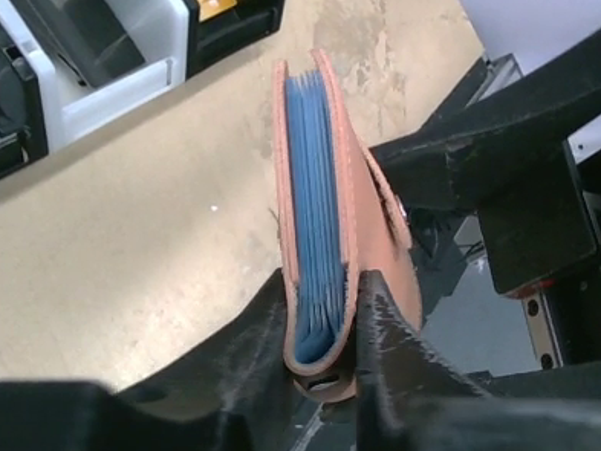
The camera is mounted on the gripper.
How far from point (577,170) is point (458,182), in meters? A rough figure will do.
0.04 m.
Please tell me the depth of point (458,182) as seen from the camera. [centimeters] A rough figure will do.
21 cm.
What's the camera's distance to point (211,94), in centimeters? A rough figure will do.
52 cm.
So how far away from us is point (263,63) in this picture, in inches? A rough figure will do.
22 in.
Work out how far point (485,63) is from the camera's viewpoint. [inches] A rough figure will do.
33 in.
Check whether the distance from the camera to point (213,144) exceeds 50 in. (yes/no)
No.
